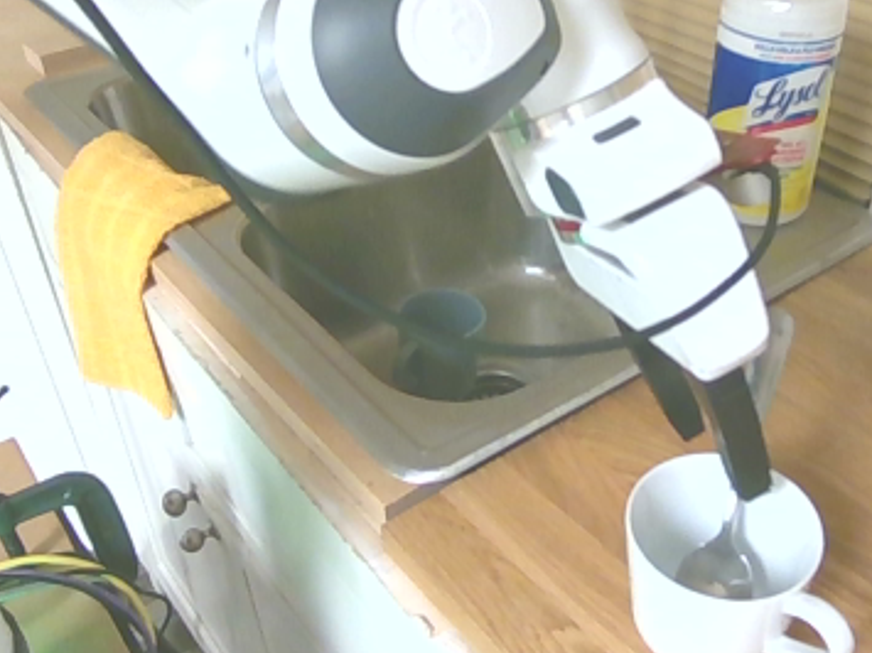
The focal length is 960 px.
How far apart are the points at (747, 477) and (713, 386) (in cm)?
5.8
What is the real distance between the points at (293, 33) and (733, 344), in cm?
21.5
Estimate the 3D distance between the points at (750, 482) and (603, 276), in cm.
12.8
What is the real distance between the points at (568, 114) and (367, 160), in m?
0.09
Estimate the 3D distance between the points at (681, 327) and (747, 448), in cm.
10.3
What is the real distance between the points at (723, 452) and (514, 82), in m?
0.21
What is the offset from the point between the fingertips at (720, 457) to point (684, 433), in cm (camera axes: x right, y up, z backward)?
-1.4, 0.9, -3.7
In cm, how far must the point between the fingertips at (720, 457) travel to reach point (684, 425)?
4.1
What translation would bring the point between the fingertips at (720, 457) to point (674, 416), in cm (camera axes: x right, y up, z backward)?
-2.0, 1.9, -3.3
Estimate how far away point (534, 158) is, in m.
0.43
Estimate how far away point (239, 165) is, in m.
0.43
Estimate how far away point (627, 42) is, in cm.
43.3
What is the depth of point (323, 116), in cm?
37.3
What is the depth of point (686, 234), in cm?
39.4
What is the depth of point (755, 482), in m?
0.48
